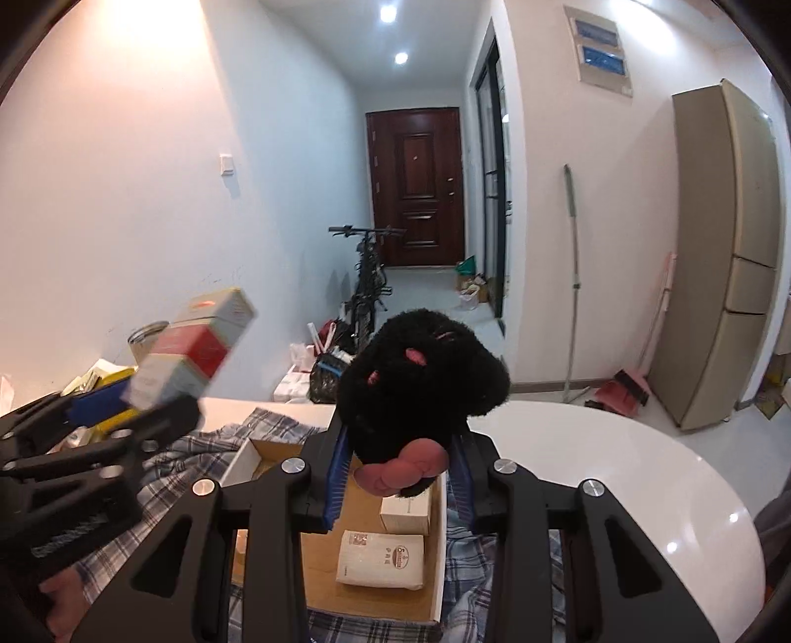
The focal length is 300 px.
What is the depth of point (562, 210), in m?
1.128
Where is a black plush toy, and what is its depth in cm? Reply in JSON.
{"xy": [424, 374], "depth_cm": 9.6}
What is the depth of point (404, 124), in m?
3.272
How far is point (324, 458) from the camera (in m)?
0.081
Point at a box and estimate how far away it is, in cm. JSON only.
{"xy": [402, 514], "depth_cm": 22.9}
